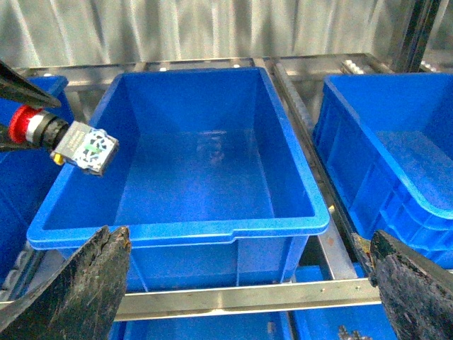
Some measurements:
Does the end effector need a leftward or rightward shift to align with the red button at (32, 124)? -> left
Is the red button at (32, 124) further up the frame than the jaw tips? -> yes
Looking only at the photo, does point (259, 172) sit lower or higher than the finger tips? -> higher
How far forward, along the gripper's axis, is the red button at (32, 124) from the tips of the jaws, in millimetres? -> around 152 mm
